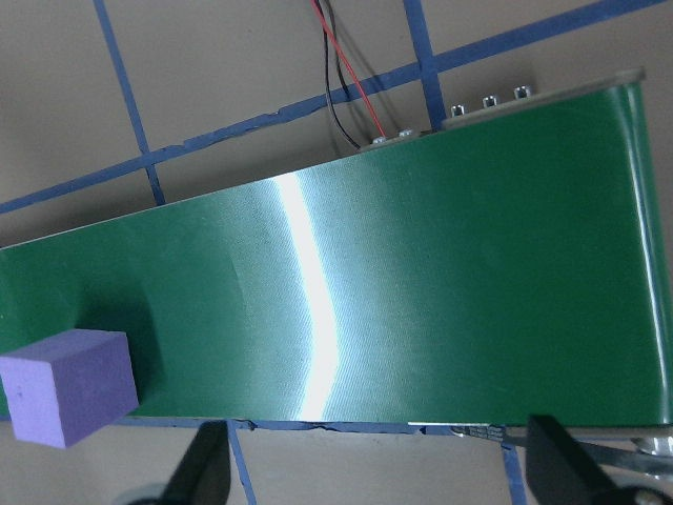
Query: distance from camera to point (x=59, y=457)? Give it in inches. A rough figure will do. Just the number.
Result: 22
Query: Seen from the camera, which is farther off, point (x=145, y=132) or point (x=272, y=287)?
Result: point (x=145, y=132)
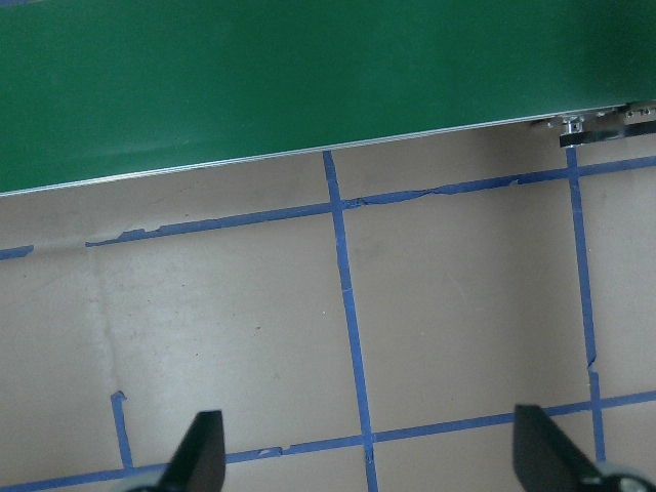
Query: distance from camera to point (x=433, y=87)? Give it in inches. A rough figure will do. Just the number.
Result: 15
Query: Seen from the camera, which is farther off, point (x=481, y=375) or point (x=287, y=19)?
Result: point (x=481, y=375)
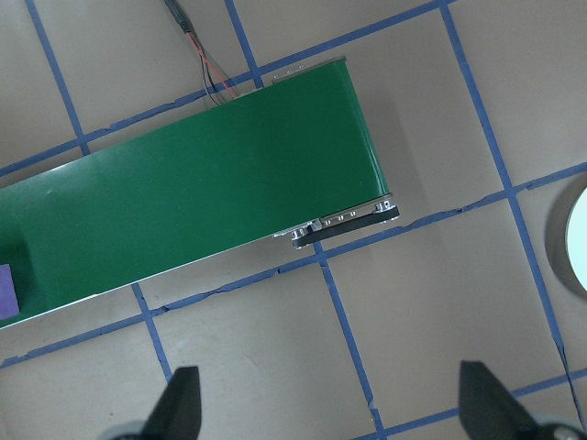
Query: distance from camera to point (x=437, y=225)? Give it in inches. A rough figure will do. Just the number.
Result: 20
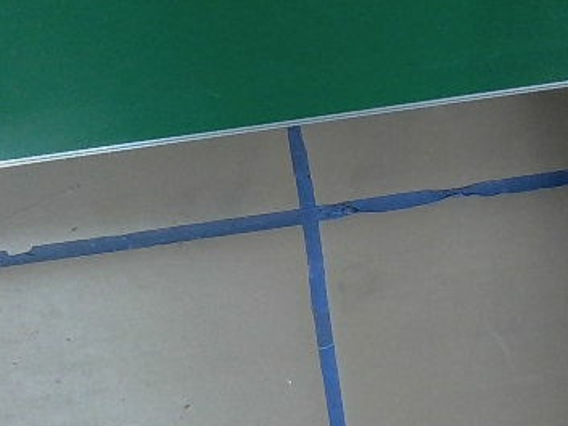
Query: distance from camera to point (x=430, y=254)? Give it in inches. A rough figure will do. Just the number.
Result: 18
